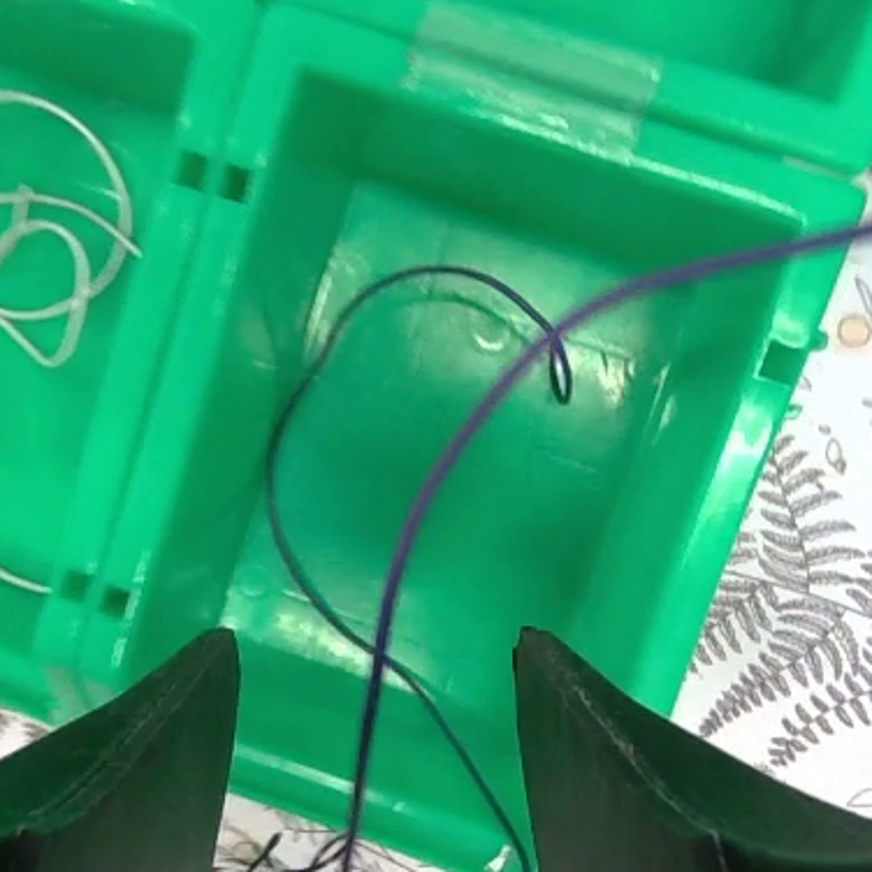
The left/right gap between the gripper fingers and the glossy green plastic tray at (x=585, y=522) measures 5.7 centimeters to the right.
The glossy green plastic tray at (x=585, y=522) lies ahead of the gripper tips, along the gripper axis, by 8.6 centimeters.
